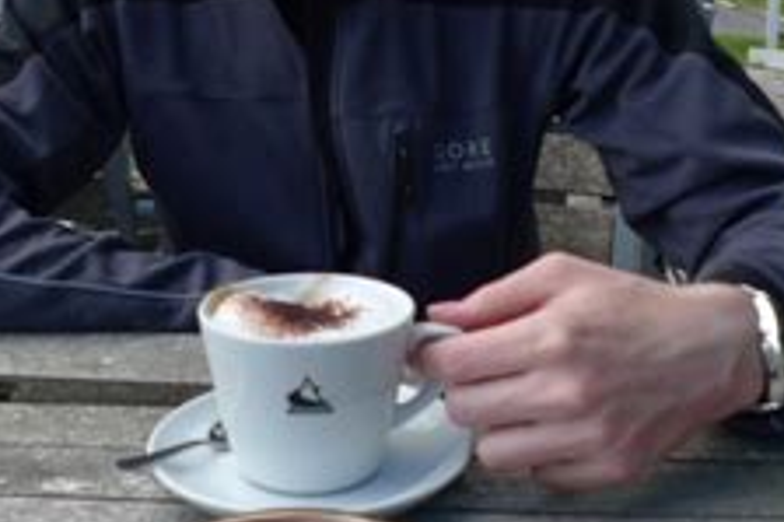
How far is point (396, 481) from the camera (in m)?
0.78
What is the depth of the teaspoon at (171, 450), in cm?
80.9
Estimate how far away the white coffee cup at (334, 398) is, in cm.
74.1
